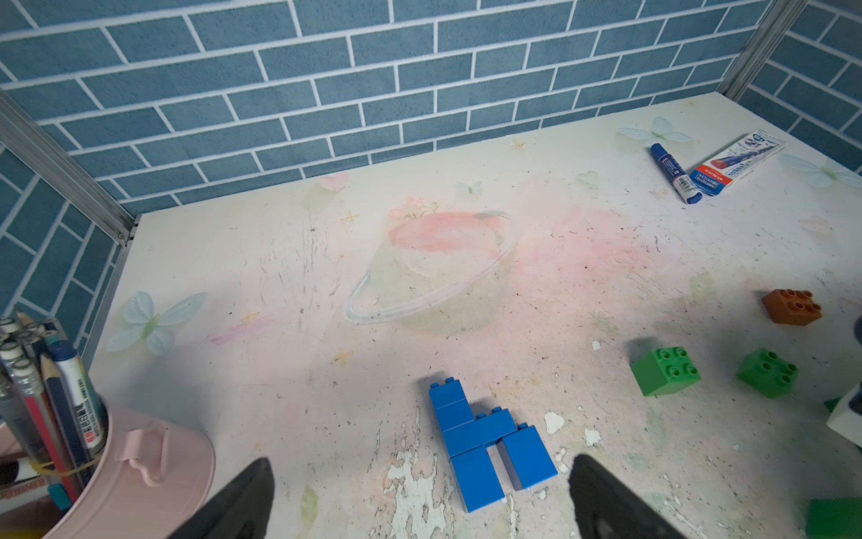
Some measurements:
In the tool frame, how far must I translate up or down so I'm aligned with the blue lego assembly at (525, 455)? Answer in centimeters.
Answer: 14.6 down
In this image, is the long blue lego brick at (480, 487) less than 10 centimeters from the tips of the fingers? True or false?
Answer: false
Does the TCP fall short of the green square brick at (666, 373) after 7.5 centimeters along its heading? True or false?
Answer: true
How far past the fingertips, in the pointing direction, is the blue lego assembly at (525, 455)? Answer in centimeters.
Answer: 10.6
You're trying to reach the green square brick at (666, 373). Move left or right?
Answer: right
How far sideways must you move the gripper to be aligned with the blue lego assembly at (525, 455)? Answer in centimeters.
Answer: 8.8 to the right
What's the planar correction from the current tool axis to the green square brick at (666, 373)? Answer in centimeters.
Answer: 22.6 to the right; 10.3 down
